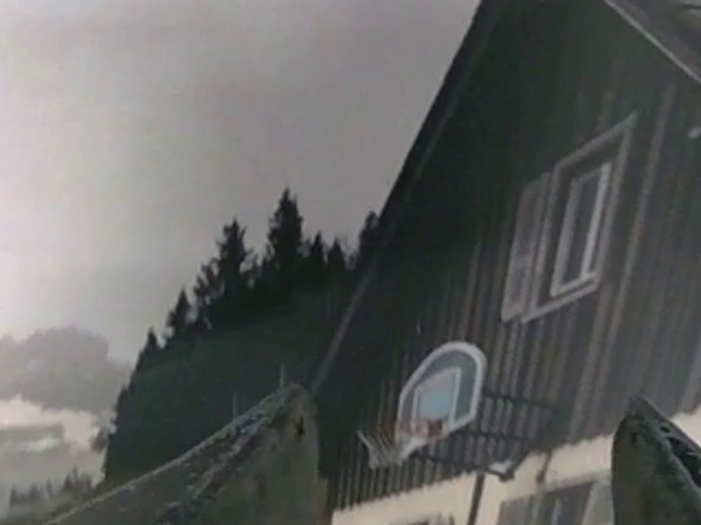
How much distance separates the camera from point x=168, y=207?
~15.8 cm

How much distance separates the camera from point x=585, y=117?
~17.2 cm

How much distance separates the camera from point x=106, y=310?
~16.4 cm

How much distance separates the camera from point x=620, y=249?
~19.0 cm

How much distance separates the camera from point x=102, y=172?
~15.2 cm

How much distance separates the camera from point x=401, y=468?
~20.0 cm

